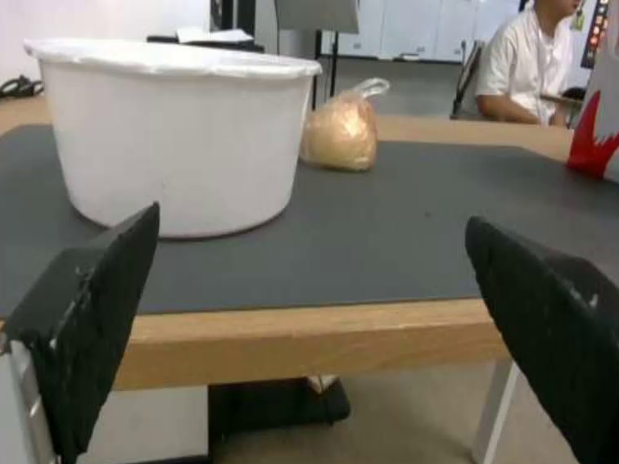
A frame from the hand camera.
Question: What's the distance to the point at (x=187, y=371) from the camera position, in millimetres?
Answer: 216

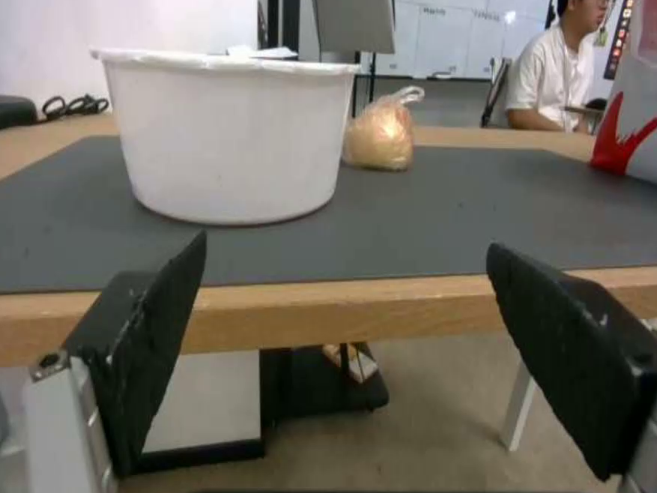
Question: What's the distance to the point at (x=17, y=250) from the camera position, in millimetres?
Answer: 234

